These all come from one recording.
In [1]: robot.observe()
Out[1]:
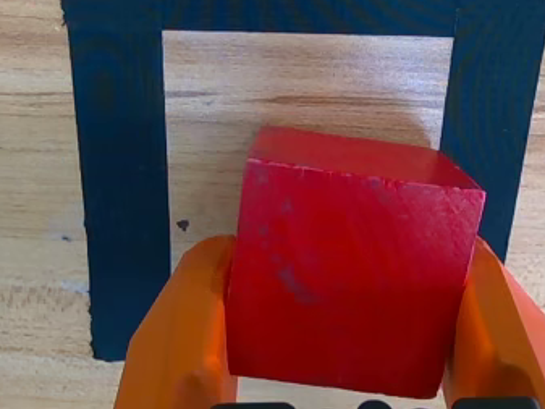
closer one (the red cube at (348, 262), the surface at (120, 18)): The red cube at (348, 262)
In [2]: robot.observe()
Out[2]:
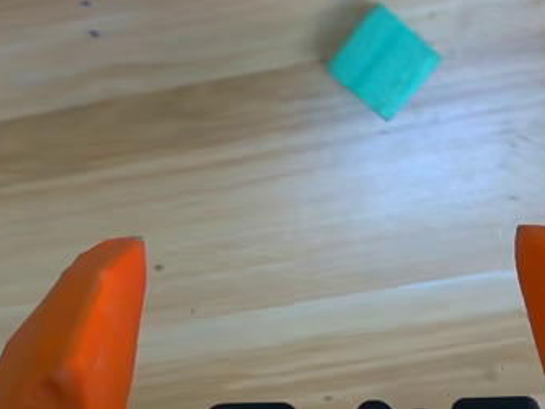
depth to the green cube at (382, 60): 30.2 cm
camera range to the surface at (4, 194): 37.2 cm
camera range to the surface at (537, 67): 33.9 cm
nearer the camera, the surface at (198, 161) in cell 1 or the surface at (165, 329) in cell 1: The surface at (165, 329) in cell 1
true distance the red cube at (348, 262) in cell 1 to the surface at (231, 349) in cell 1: 2.6 cm
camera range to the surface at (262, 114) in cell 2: 35.3 cm
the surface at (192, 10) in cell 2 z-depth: 33.8 cm
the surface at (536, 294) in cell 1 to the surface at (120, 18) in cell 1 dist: 11.8 cm
